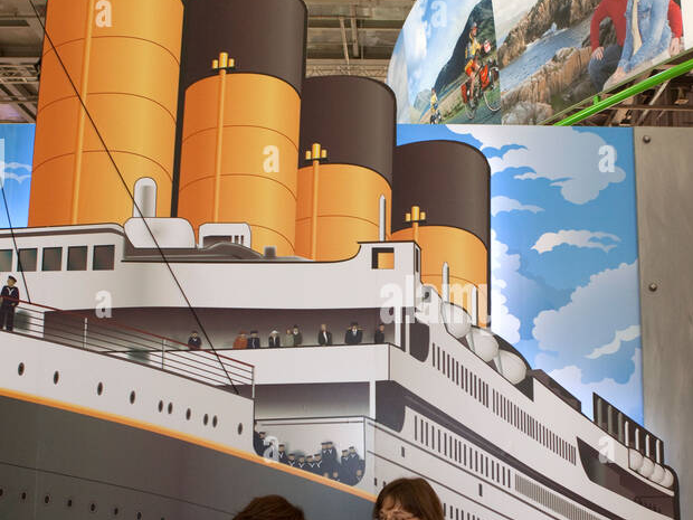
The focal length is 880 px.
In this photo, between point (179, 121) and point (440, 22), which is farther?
point (440, 22)

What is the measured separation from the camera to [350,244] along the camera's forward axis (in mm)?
4092

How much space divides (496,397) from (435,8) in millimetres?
2860

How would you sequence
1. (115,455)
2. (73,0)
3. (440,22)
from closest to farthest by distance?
(115,455) → (73,0) → (440,22)

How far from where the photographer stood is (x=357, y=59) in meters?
8.97

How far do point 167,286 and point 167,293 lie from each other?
0.03m

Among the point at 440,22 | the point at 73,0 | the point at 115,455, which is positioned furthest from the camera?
the point at 440,22

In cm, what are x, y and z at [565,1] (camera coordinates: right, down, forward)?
(110, -128, 450)

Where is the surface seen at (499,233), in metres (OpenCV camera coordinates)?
(0.70, -0.12, 4.03)

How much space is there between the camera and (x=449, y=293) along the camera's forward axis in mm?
3974

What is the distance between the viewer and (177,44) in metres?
4.32

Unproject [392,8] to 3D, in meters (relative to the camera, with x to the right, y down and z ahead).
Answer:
(0.44, -2.22, 8.19)

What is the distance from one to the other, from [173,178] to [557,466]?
2193mm

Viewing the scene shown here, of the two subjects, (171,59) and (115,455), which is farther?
(171,59)

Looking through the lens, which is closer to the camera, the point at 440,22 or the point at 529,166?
the point at 529,166

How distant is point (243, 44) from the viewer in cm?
433

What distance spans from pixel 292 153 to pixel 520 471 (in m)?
1.81

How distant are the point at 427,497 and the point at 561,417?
100cm

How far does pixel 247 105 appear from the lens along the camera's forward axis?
4245 millimetres

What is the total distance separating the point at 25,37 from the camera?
9.08m

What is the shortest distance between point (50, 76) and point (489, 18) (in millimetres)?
2295

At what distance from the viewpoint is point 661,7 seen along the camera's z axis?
3996 millimetres

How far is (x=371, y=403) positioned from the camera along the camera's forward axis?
143 inches
